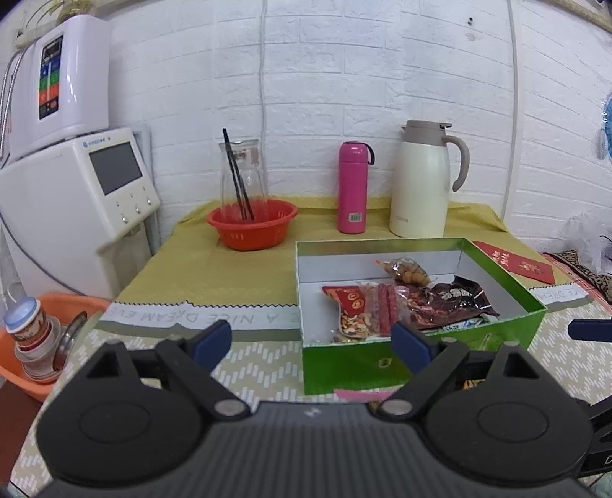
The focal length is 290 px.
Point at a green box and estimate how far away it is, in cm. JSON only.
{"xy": [355, 365], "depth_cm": 23.7}
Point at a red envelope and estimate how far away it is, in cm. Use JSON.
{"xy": [526, 267], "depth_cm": 47.4}
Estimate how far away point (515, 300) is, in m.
0.303
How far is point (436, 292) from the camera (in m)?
0.348
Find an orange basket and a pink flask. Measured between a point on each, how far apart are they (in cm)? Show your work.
Orange basket: at (264, 234), depth ≈ 52.4 cm
Pink flask: at (354, 161), depth ≈ 57.0 cm
Difference in the image plane ≈ 23.4 cm
Depth difference = 57.0 − 52.4 = 4.6 cm
Distance = √(difference in the image plane² + depth difference²) = √(23.4² + 4.6²) = 23.8 cm
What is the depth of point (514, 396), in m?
0.054
